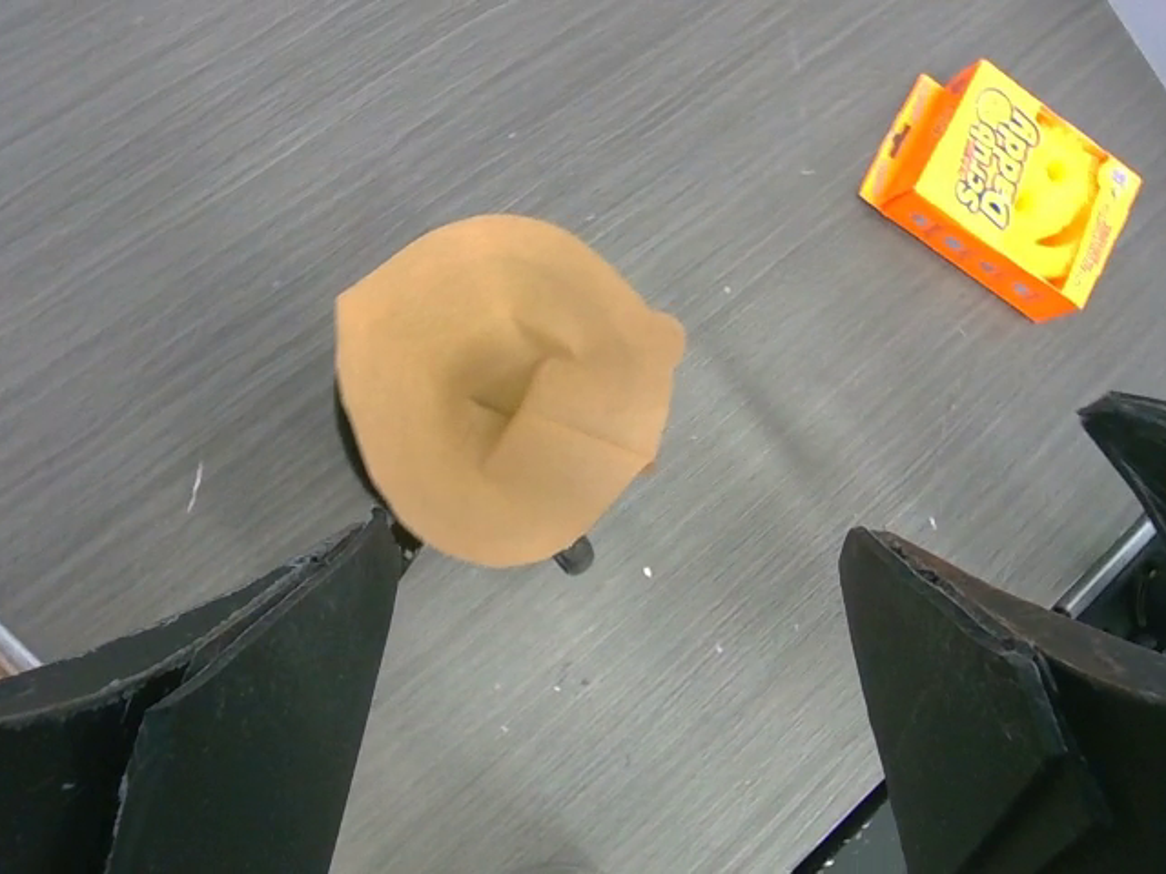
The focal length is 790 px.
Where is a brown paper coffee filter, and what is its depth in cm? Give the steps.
Position in the image: (507, 350)
Edges: (378, 270), (618, 496)
Size in pixels = √((618 - 378)² + (496 - 270)²) = 330 px
True size ≈ 10.3 cm
Depth = focal length · true size / size in pixels = 790 · 10.3 / 330 = 24.7 cm
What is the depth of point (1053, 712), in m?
0.077
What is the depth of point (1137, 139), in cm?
55.8
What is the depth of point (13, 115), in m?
0.392
